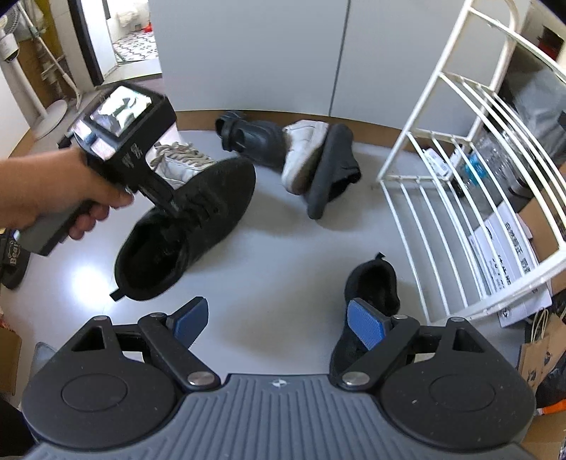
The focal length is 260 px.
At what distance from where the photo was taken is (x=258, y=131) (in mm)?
618

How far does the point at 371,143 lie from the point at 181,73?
2.015ft

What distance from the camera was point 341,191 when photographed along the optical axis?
0.651 metres

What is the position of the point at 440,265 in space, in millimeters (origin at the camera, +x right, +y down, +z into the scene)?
(401, 59, 577)

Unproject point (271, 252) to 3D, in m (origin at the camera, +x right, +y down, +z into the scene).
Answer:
(-0.021, 0.023, 0.578)

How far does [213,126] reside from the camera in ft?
2.506

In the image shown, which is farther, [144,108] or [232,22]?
[232,22]

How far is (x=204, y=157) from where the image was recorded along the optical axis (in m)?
0.542

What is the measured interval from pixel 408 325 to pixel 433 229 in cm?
65.9

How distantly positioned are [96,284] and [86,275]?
48 millimetres

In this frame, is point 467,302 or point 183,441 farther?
point 467,302

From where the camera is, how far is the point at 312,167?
1.972ft

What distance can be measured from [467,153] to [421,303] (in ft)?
1.394

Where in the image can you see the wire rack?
[471, 177]

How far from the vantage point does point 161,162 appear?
54.9 centimetres

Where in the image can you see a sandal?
(11, 255)

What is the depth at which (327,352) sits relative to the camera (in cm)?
47.9

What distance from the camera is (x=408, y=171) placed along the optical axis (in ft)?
2.402

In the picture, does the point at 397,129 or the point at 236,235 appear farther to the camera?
the point at 397,129
